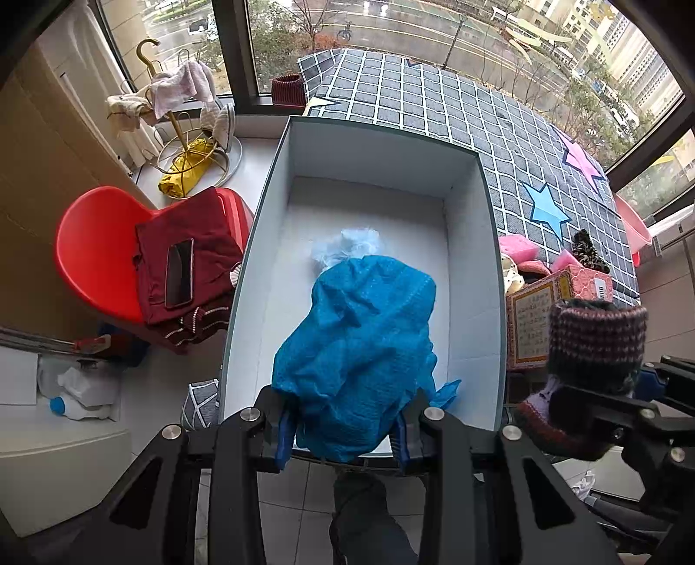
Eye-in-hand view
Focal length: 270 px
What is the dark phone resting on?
Folded maroon cloth
The blue cloth at pixel <356, 348> and the surface at <478, 251>: which one is nearer to the camera?
The blue cloth at pixel <356, 348>.
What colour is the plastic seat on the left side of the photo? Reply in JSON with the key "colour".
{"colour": "red"}
For this image, is the camera closer to the open white box at pixel <471, 244> or not, when compared with the phone at pixel <179, 272>? Answer yes or no.
Yes.
distance from camera to the surface at <311, 468>? Roughly is fine.
About 71 cm.
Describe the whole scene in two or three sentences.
A large open box with a pale interior sits in a tiled space by wide windows, with crumpled blue material in and above it near a black gripper. Around it are a seat with folded fabric and a phone on it, a checked cloth with star shapes, and a small stand draped with items. A road, trees and buildings can be seen outside.
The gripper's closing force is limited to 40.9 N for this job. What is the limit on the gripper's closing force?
The closing force is limited to 40.9 N.
